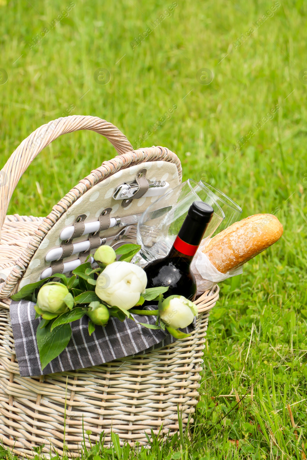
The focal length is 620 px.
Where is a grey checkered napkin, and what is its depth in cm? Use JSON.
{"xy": [82, 342], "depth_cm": 98.4}
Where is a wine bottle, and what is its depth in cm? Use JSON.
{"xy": [181, 255], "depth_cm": 100.7}
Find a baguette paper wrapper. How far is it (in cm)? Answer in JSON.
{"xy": [208, 271], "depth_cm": 108.9}
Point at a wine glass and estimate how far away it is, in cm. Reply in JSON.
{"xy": [172, 219], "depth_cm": 113.4}
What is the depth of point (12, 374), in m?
1.02
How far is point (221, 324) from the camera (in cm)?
142.9
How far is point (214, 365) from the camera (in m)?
1.28
